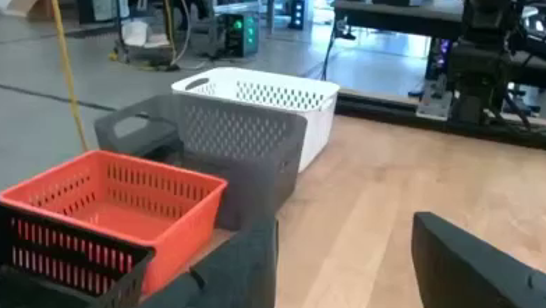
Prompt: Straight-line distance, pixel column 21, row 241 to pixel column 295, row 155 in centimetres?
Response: 26.0 cm.

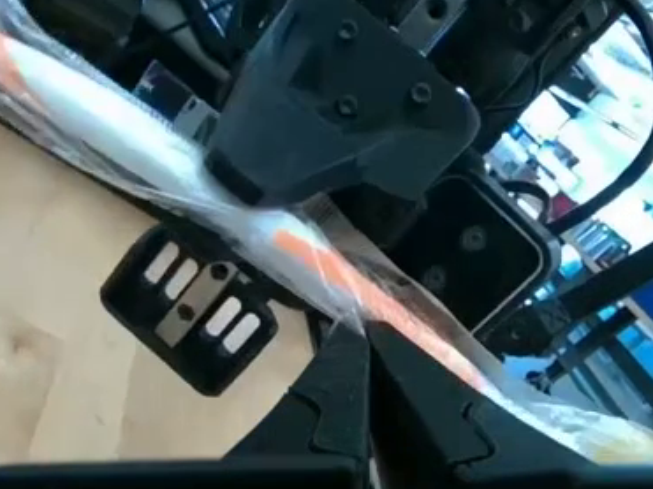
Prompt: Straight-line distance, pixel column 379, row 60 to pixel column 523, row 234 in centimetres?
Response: 7.7 cm.

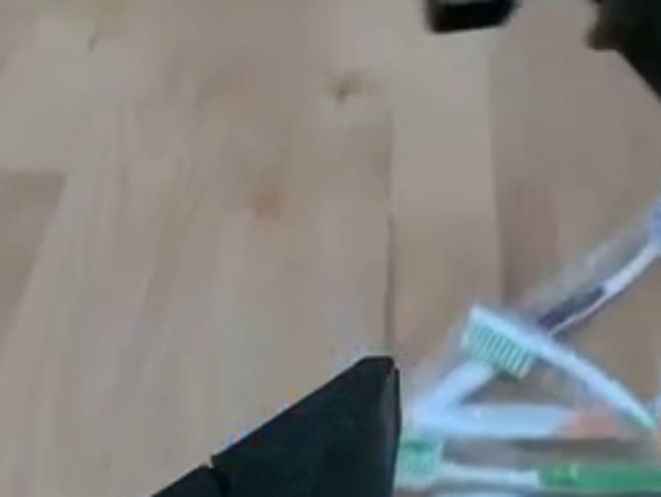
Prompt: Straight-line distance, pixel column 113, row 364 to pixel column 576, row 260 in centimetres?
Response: 18.5 cm.

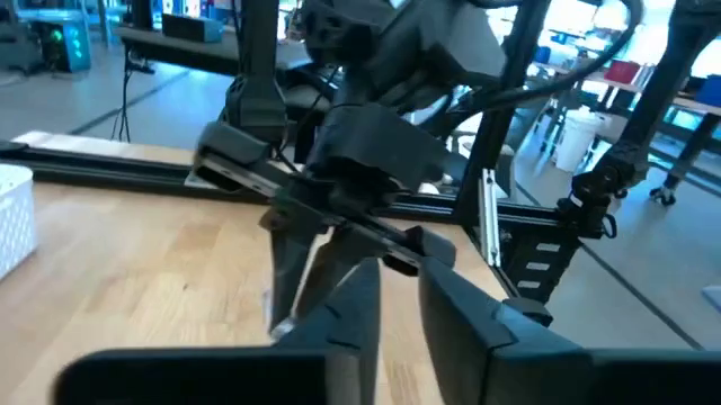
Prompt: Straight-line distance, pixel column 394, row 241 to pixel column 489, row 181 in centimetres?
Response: 37.5 cm.

